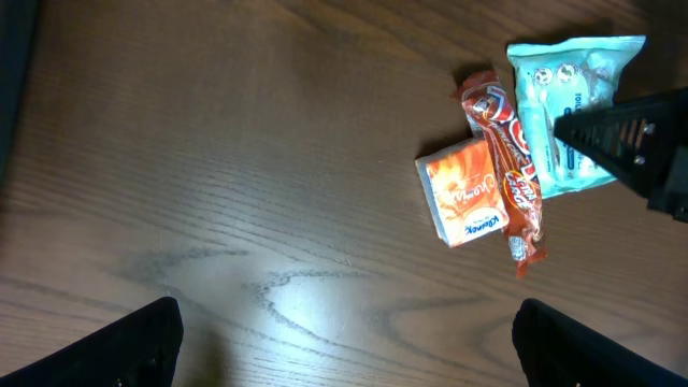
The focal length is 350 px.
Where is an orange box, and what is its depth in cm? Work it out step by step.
Pixel: (457, 170)
Opposite edges: (449, 147), (477, 236)
Size in the image = √((477 − 449)² + (236 − 147)²) = 93 px
True size ≈ 7.4 cm
Distance from the camera = focal length × true size ÷ size in the image = 350 × 7.4 ÷ 93 = 27.8 cm
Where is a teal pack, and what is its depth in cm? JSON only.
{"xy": [570, 70], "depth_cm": 25.7}
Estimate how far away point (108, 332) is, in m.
0.072
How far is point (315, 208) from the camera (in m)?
0.285
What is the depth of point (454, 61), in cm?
27.1
